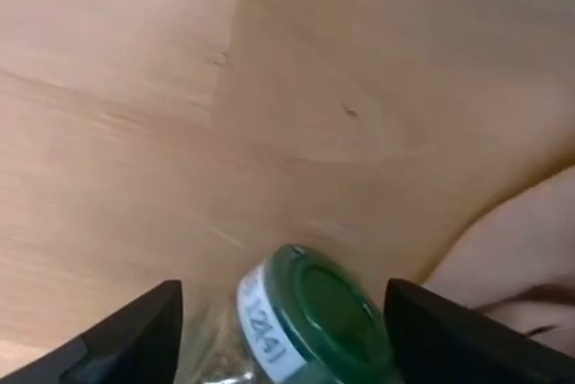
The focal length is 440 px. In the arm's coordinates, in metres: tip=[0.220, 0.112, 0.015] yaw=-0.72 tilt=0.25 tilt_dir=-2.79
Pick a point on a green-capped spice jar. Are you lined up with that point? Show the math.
Green-capped spice jar: pixel (300, 352)
Where the gripper would land: (291, 297)
Gap right in the picture ≈ 0.003 m
Gap up in the picture ≈ 0.000 m
Picture right, in the arm's axes = (cos(yaw), sin(yaw)) = (cos(-0.72), sin(-0.72)) = (0.752, -0.659)
Picture up, in the arm's axes = (-sin(yaw), cos(yaw)) = (0.659, 0.752)
Move = gap right · picture right + gap up · picture up = 0.003 · (0.752, -0.659) + 0.000 · (0.659, 0.752) = (0.002, -0.002) m
Target = tip + move = (0.220, 0.112) + (0.002, -0.002) = (0.222, 0.110) m
Distance to move = √(0.002² + (-0.002)²) = 0.003 m
Lined up (within 0.02 m)? 0.003 < 0.02, so yes
